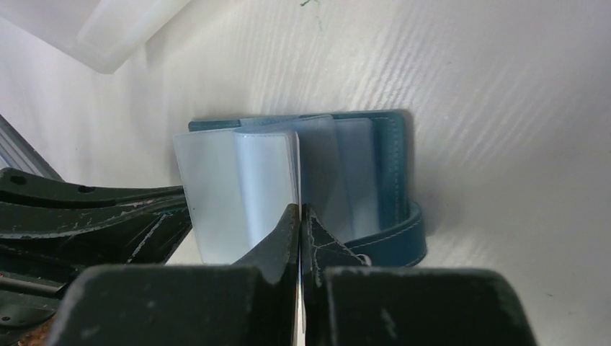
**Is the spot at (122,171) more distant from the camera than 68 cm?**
No.

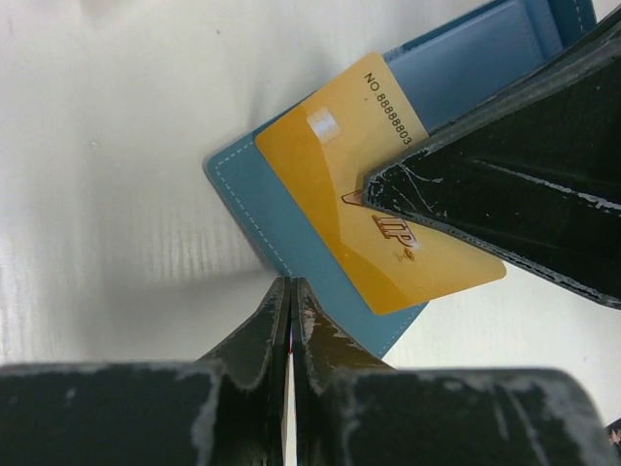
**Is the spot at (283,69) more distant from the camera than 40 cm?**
No.

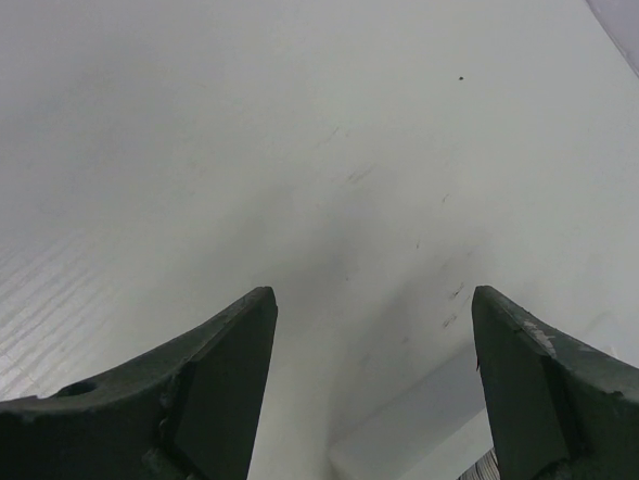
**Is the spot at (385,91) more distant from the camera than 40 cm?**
No.

